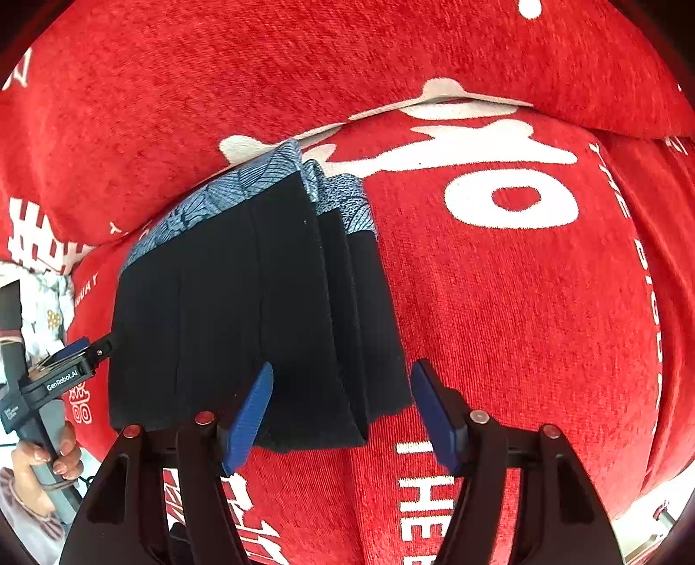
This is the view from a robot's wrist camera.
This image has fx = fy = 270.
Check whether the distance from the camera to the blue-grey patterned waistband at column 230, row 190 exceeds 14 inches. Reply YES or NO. NO
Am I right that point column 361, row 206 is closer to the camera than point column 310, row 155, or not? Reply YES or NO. YES
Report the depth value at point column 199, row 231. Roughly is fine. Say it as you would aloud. seven inches
